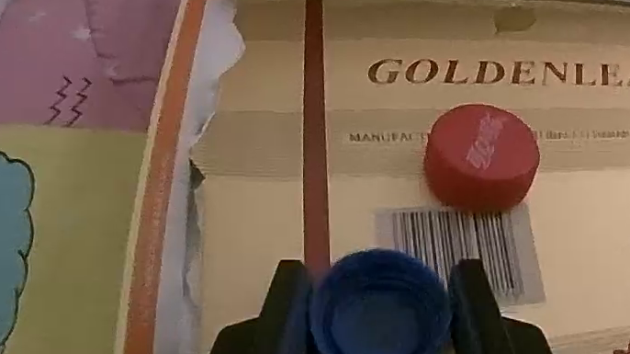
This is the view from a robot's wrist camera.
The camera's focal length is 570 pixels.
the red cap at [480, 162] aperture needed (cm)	2.9
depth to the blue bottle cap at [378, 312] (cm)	12.1
